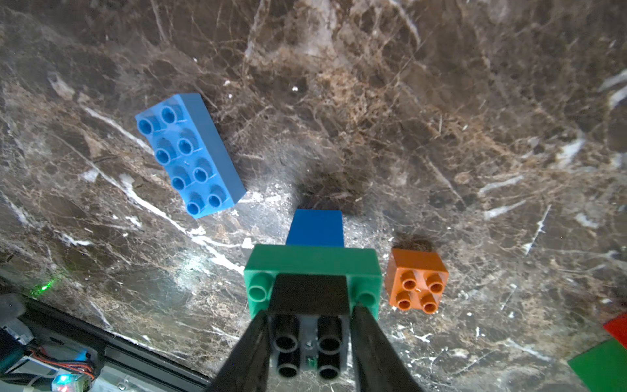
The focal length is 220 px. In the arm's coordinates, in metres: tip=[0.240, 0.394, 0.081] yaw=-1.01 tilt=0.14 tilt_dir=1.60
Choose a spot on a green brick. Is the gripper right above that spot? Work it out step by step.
Green brick: at (273, 260)
Where the gripper would land: (314, 320)
Error right in the picture ≈ -0.023 m
Error up in the picture ≈ 0.014 m
Picture right, in the arm's axes = (cos(yaw), sin(yaw)) = (cos(-1.01), sin(-1.01)) = (0.532, -0.847)
Picture up, in the arm's axes = (-sin(yaw), cos(yaw)) = (0.847, 0.532)
Move = error right × picture right + error up × picture up = -0.023 × (0.532, -0.847) + 0.014 × (0.847, 0.532) = (0.000, 0.027) m
New position = tip + move = (0.240, 0.394) + (0.000, 0.027) = (0.240, 0.421) m
Distance to move = √(0.000² + 0.027²) = 0.027 m
Lined up (within 0.02 m)? 0.027 ≥ 0.02, so no
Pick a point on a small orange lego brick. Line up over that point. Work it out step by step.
Small orange lego brick: at (416, 276)
Where the gripper would land: (314, 320)
Error right in the picture ≈ 0.060 m
Error up in the picture ≈ -0.015 m (measured parallel to the ground, though from here the point appears above the landing spot)
Picture right, in the arm's axes = (cos(yaw), sin(yaw)) = (cos(-1.01), sin(-1.01)) = (0.532, -0.847)
Picture up, in the arm's axes = (-sin(yaw), cos(yaw)) = (0.847, 0.532)
Move = error right × picture right + error up × picture up = 0.060 × (0.532, -0.847) + (-0.015) × (0.847, 0.532) = (0.019, -0.059) m
New position = tip + move = (0.240, 0.394) + (0.019, -0.059) = (0.259, 0.335) m
Distance to move = √(0.019² + (-0.059)²) = 0.062 m
Lined up to begin with (within 0.02 m)? 0.062 ≥ 0.02, so no
